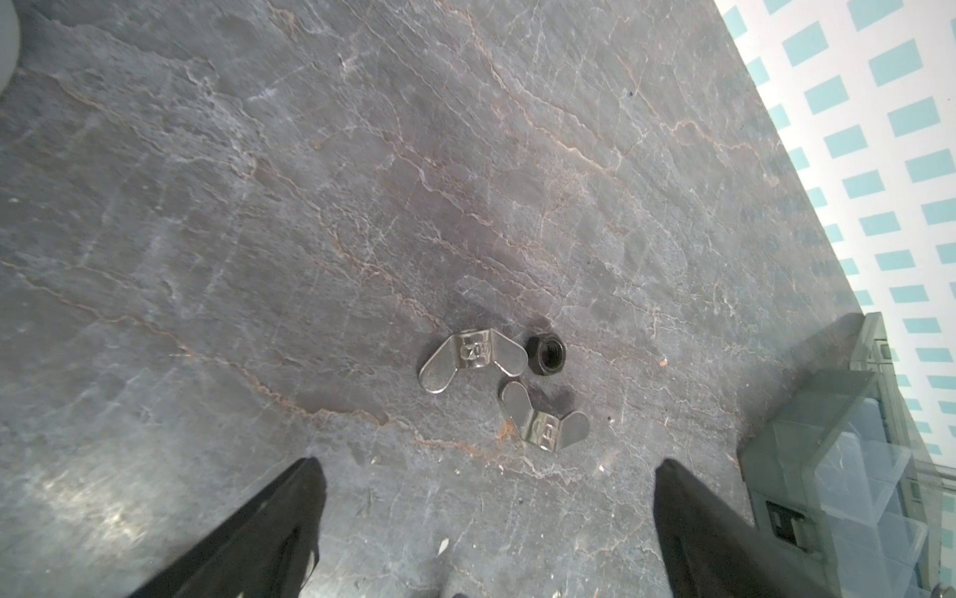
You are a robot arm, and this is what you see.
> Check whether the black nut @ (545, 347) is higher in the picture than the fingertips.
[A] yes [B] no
A
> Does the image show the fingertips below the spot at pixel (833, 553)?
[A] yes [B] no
B
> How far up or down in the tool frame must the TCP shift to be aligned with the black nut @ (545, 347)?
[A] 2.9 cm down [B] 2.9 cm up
A
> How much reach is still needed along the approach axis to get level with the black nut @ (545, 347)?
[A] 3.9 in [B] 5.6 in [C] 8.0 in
A
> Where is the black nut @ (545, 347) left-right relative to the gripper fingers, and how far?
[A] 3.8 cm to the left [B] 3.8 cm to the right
B
